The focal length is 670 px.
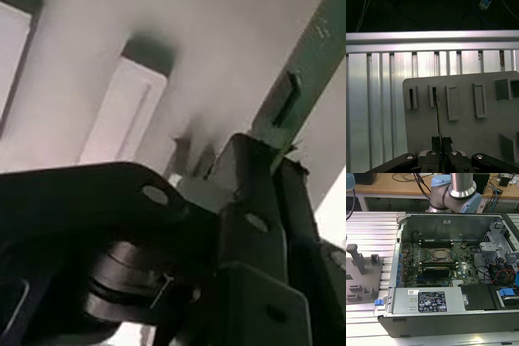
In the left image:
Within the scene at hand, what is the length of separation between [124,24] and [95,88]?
0.082 feet

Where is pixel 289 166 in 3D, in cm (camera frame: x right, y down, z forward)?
(2.7, -0.1, 15.5)

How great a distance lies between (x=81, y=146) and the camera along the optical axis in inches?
9.70

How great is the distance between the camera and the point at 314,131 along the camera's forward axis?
9.46 inches

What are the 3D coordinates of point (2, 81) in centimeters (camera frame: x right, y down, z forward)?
(-5.7, -3.0, 23.2)

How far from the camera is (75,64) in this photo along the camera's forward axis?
234mm

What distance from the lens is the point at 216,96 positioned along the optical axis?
0.234 metres

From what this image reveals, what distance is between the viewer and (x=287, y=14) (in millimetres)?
219

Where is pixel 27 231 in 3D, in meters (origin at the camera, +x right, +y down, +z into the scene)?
(-0.019, 0.008, 0.091)

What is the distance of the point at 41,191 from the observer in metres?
0.101

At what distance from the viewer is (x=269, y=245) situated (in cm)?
11.4

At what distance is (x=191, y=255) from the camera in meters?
0.112

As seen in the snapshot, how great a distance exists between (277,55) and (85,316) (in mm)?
143

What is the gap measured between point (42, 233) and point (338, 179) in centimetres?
18.1

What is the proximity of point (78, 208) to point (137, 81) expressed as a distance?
129 millimetres

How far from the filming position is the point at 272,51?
0.225 metres
